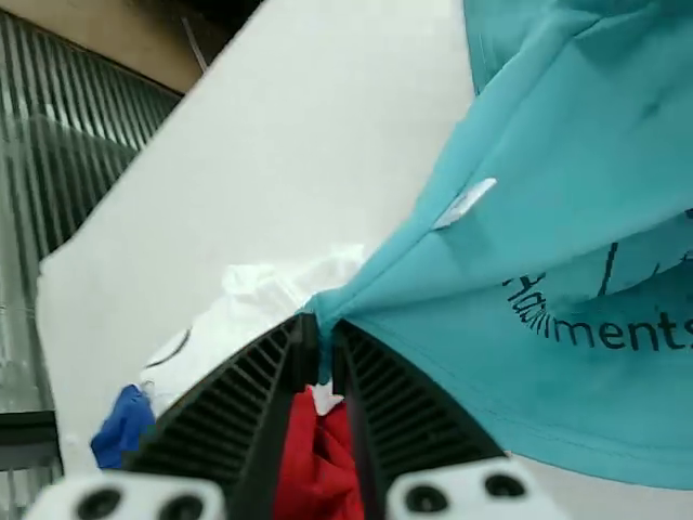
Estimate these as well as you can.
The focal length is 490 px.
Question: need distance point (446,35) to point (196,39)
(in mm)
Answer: 1316 millimeters.

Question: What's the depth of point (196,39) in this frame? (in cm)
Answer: 144.1 centimeters.

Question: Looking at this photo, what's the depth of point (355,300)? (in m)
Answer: 0.137 meters.

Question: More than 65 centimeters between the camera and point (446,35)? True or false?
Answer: False.

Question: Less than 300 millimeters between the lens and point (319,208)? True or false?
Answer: False.

